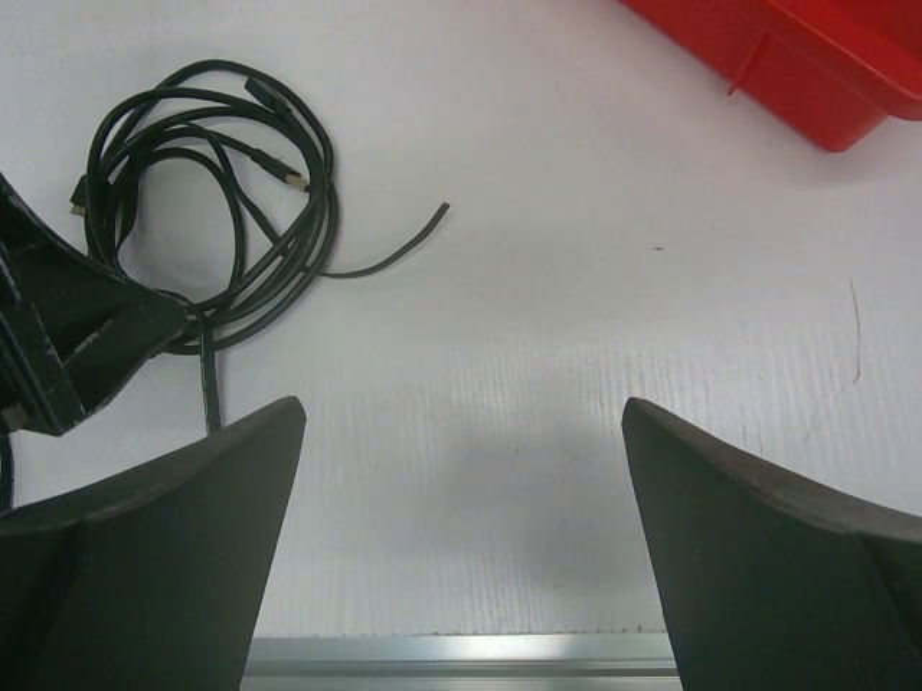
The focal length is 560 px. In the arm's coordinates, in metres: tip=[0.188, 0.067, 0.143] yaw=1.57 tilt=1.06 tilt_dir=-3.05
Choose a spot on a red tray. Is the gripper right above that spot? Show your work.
Red tray: pixel (833, 65)
Spot straight below the gripper: (504, 432)
Offset right in the image ≈ 0.134 m
Offset up in the image ≈ 0.137 m
Image right, in the arm's axes = (cos(yaw), sin(yaw)) = (cos(1.57), sin(1.57)) = (0.001, 1.000)
Image up, in the arm's axes = (-sin(yaw), cos(yaw)) = (-1.000, 0.001)
Move = offset right · image right + offset up · image up = 0.134 · (0.001, 1.000) + 0.137 · (-1.000, 0.001) = (-0.137, 0.134) m
Target = tip + move = (0.188, 0.067) + (-0.137, 0.134) = (0.051, 0.201) m
Length of the move = √((-0.137)² + 0.134²) = 0.192 m
Lined up (within 0.02 m)? 0.192 ≥ 0.02, so no
